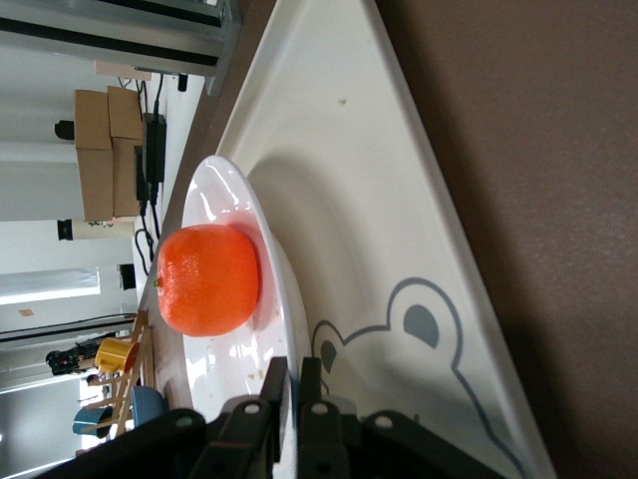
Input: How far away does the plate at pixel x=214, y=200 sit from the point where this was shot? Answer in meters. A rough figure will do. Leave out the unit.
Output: 0.26
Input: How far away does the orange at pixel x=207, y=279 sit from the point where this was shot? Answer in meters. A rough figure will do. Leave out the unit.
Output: 0.21
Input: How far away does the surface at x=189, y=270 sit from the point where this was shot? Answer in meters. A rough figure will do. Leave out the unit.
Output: 0.21
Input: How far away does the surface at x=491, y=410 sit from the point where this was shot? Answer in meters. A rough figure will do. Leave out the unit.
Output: 0.11
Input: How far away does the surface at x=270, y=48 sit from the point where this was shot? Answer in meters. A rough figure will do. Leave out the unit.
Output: 0.21
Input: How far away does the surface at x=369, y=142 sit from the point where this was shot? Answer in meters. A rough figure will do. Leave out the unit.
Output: 0.15
